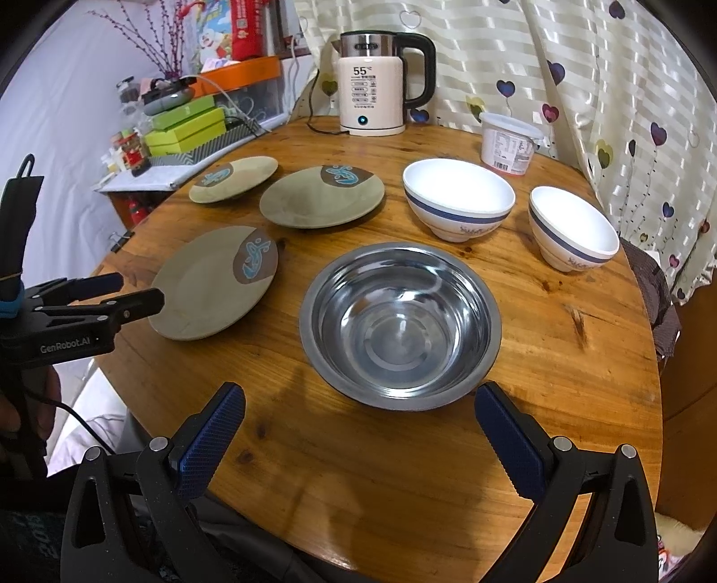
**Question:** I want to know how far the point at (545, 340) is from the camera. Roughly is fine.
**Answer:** Approximately 19 cm.

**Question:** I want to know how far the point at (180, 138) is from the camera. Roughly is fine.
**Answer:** Approximately 46 cm.

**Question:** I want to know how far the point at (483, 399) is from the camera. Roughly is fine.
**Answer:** Approximately 10 cm.

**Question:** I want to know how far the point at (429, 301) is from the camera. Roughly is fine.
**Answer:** Approximately 21 cm.

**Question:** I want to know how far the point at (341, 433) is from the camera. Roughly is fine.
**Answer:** Approximately 16 cm.

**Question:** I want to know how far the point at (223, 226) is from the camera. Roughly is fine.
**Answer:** Approximately 31 cm.

